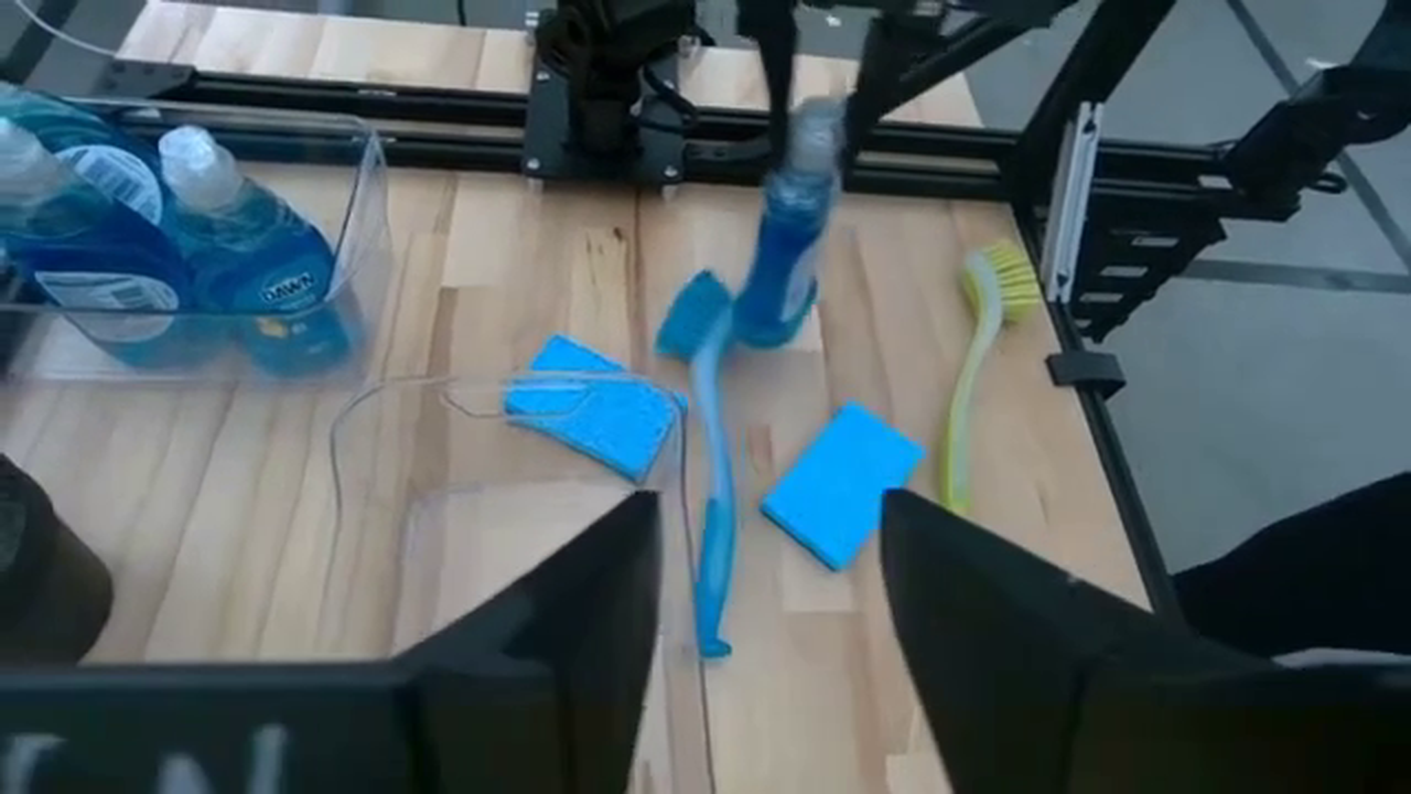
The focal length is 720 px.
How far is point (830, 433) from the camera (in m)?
0.476
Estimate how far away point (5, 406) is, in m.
0.424
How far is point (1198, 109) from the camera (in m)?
2.234
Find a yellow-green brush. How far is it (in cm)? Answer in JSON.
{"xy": [997, 279], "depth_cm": 55.0}
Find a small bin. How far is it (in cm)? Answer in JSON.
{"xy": [305, 153], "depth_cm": 53.2}
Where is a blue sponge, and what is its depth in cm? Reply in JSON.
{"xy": [860, 459], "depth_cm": 46.9}
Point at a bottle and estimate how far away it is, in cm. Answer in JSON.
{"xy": [777, 298], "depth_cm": 43.1}
